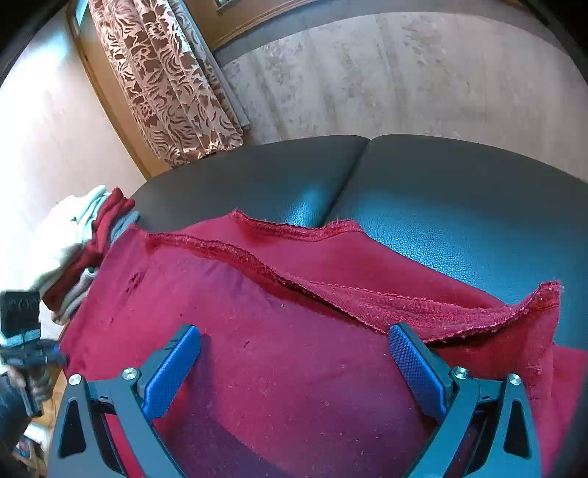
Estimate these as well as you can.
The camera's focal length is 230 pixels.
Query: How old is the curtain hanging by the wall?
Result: I can't tell how old the curtain is from a photo.
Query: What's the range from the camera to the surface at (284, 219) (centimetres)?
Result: 23.4
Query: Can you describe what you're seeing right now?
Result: I see my two gripper fingers at a dark red piece of fabric in front of a dark leather couch, with a pile of cloth, another gripper and a patterned curtain off to the left.
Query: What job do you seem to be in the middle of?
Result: It looks like I'm handling laundry, probably folding a dark red garment.
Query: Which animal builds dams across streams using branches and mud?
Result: Beavers build dams out of branches and mud.
